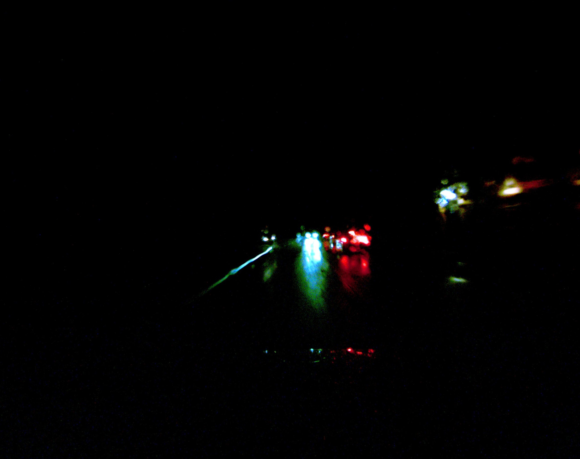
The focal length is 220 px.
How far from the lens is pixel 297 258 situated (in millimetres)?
13897

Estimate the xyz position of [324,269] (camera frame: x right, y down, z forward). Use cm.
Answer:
(151, 180, 964)

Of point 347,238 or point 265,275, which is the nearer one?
point 265,275

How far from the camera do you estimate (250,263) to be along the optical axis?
510 inches

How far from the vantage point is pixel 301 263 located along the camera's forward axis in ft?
38.1

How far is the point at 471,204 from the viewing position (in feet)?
57.9

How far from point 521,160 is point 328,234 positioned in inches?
864

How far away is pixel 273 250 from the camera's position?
22.4 metres

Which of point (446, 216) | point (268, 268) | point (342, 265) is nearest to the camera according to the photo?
point (342, 265)

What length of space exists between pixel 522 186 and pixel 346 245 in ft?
45.2

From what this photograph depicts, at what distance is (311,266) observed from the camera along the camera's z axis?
1045 centimetres

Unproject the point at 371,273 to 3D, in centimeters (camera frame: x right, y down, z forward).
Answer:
(313, 171, 835)

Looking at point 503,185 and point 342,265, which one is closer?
point 342,265

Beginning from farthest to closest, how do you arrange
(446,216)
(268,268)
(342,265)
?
(446,216) > (268,268) > (342,265)

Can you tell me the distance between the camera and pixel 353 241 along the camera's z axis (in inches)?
616

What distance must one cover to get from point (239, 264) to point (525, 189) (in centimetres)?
2108

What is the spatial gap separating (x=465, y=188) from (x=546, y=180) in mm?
4445

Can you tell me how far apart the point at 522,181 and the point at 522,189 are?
1.94ft

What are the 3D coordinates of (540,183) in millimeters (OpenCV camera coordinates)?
(17855, -3197, 15803)

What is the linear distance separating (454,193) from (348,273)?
20.2 metres

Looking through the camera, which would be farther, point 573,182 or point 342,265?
point 573,182

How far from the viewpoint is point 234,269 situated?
1019cm

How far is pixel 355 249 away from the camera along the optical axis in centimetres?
1563
